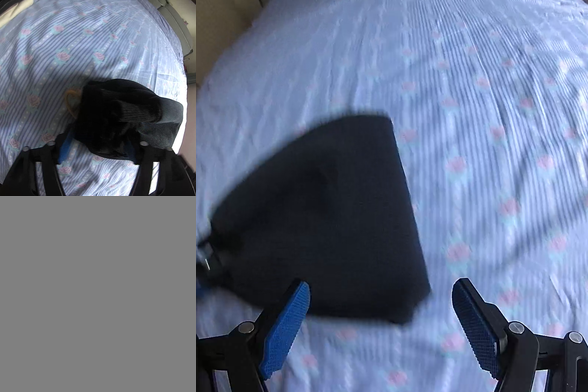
How far does the camera sit from the surface at (x=454, y=227)? [centimetres] Round it. Tell me briefly.

Its depth is about 21 centimeters.

For this image, determine the depth of the surface at (x=371, y=356). [centimetres] Round it. Tell me briefly.

Depth: 18 centimeters.

How far away does the surface at (x=446, y=50) sit from the point where this was shot? [centimetres] Round it. Tell me briefly.

Depth: 30 centimeters.

Does the surface at (x=462, y=45) lie beyond 71 centimeters of the camera? (yes/no)

no

Tell which is farther away: the surface at (x=488, y=313) or the surface at (x=461, y=294). Tell me briefly.

I think the surface at (x=461, y=294).

What is the Euclidean distance between the surface at (x=340, y=37) and the surface at (x=462, y=45)? [centimetres] Round it. Tell me briefly.

roughly 24 centimeters

